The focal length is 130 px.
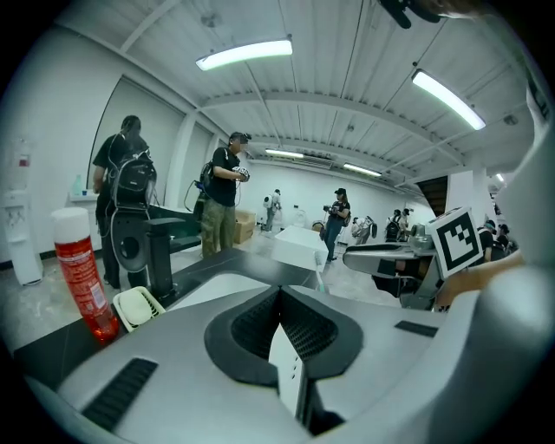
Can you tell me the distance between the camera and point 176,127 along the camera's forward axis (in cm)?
194.6

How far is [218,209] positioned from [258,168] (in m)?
3.881

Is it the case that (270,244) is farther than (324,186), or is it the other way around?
(324,186)

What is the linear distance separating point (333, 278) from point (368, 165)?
3622mm

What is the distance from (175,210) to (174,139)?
5.184ft

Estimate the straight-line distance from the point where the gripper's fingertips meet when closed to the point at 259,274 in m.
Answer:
0.397

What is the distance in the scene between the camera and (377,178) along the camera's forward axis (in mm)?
3927

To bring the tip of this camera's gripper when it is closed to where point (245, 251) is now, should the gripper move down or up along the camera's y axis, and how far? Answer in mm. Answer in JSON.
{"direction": "down", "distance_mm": 96}

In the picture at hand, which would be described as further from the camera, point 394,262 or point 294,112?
point 294,112

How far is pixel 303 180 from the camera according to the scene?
4584 millimetres

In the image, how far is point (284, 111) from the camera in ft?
7.255

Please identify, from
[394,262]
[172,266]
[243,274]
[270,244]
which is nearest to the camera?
[394,262]

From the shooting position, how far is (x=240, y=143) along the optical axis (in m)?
1.365

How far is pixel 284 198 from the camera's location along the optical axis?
477.9cm

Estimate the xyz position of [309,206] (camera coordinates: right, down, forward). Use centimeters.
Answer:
(107.5, -53.4, 466.4)

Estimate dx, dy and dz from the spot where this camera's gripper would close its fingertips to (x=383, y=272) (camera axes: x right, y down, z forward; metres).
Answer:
(0.129, 0.014, 0.029)

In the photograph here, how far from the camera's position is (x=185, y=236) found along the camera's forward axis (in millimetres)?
2132

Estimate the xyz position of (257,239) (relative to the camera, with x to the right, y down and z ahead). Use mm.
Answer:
(-556, 474, 3341)

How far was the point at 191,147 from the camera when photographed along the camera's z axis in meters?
2.494

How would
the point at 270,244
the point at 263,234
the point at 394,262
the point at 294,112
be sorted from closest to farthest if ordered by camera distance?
the point at 394,262 < the point at 294,112 < the point at 270,244 < the point at 263,234

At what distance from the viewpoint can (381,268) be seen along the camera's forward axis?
5.63 inches

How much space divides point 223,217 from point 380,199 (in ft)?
16.920

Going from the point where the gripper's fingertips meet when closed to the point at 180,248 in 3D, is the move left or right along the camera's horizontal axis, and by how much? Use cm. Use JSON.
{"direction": "left", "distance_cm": 25.2}

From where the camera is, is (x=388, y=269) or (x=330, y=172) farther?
(x=330, y=172)

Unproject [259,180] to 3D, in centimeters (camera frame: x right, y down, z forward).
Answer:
(-75.7, -156.6, 487.2)

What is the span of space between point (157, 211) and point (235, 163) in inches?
58.48

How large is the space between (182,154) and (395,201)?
6.703 metres
